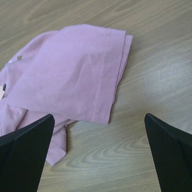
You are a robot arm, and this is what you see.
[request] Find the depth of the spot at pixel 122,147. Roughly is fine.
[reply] 24 cm
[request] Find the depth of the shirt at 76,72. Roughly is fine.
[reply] 23 cm
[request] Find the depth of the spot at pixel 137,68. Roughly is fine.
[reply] 24 cm
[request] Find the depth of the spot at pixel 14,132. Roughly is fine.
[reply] 11 cm
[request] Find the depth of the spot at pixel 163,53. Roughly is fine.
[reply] 23 cm
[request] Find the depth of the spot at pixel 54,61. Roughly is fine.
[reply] 24 cm
